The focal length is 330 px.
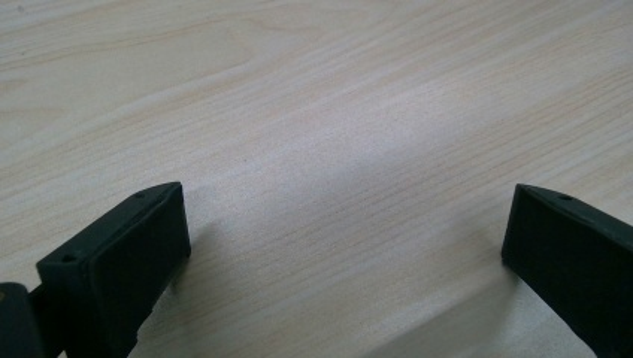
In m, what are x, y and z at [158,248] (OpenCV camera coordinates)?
(-0.035, 0.016, 0.072)

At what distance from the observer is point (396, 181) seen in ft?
0.351

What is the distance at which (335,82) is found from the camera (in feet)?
0.410

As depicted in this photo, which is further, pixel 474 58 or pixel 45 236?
pixel 474 58

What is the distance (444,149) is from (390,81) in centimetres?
3.4

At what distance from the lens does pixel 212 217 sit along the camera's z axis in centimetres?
10.2

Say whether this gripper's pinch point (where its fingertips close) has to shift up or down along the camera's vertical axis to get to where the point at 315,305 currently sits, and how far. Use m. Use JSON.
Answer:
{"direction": "down", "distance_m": 0.028}

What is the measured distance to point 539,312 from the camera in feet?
0.294

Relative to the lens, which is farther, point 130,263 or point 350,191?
point 350,191

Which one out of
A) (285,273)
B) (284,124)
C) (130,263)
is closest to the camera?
(130,263)

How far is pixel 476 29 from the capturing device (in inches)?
5.39

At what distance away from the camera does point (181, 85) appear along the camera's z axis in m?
0.125

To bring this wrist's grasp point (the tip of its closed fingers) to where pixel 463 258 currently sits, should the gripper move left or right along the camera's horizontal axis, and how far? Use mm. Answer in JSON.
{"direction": "right", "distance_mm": 34}

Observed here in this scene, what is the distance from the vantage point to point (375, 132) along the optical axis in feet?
0.378

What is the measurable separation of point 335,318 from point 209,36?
120 mm

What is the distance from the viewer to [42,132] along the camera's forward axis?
116mm

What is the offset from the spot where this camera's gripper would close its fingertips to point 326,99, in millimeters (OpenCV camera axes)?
(-6, -37, 8)

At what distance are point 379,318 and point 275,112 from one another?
0.077 metres

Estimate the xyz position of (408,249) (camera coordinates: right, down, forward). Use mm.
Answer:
(27, 21, 97)

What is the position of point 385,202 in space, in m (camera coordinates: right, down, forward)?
(0.022, 0.007, 0.104)

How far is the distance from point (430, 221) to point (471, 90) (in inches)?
2.24

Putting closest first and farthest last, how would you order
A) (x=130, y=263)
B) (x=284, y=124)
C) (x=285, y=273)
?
(x=130, y=263) → (x=285, y=273) → (x=284, y=124)

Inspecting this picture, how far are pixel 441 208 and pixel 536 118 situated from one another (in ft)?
0.175

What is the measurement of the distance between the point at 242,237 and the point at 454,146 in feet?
0.254

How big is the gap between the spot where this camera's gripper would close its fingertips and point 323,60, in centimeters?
5.8

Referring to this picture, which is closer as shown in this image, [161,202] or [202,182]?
[161,202]

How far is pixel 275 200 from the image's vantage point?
0.104 m
